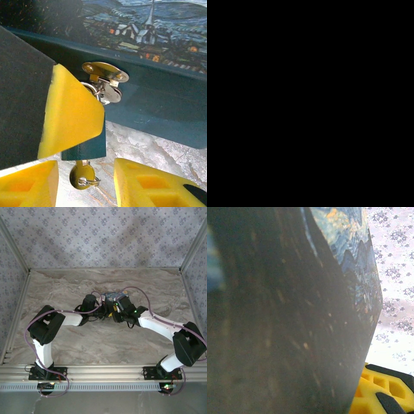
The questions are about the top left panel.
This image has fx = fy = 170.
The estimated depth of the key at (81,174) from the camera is 3.7 inches.
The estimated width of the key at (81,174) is 0.6 inches.
